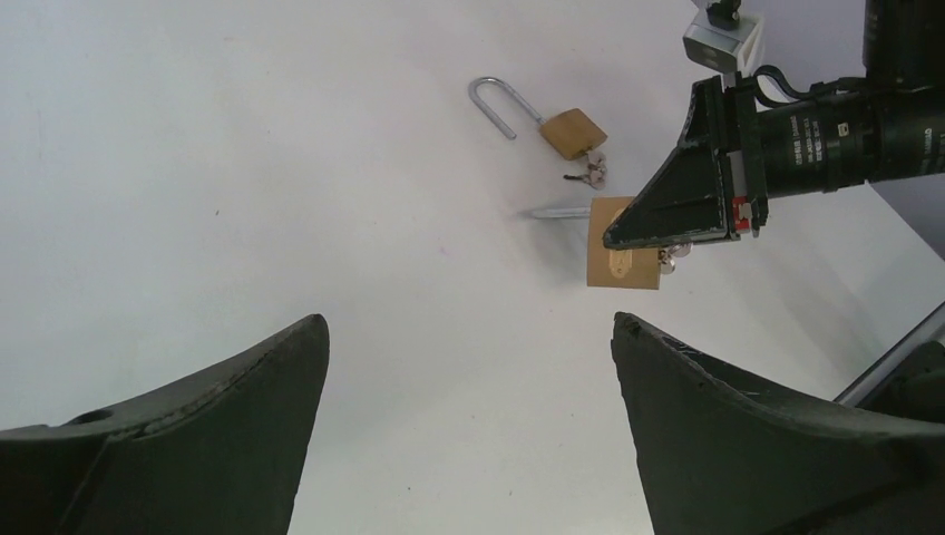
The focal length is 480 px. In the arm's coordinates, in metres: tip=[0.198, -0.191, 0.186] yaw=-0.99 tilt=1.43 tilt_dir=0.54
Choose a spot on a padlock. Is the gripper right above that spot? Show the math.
Padlock: at (572, 134)
Going straight down, the gripper lands at: (393, 441)
Gap right in the image ≈ 0.147 m
Gap up in the image ≈ 0.293 m
Image right, in the arm's axes = (cos(yaw), sin(yaw)) = (cos(-0.99), sin(-0.99)) = (0.549, -0.836)
Image up, in the arm's axes = (-sin(yaw), cos(yaw)) = (0.836, 0.549)
Move = gap right * image right + gap up * image up = 0.147 * (0.549, -0.836) + 0.293 * (0.836, 0.549) = (0.326, 0.038) m
Target = tip + move = (0.198, -0.191) + (0.326, 0.038) = (0.524, -0.153) m
Length of the move = sqrt(0.326^2 + 0.038^2) = 0.328 m
Lined up (within 0.02 m)? 0.328 >= 0.02, so no
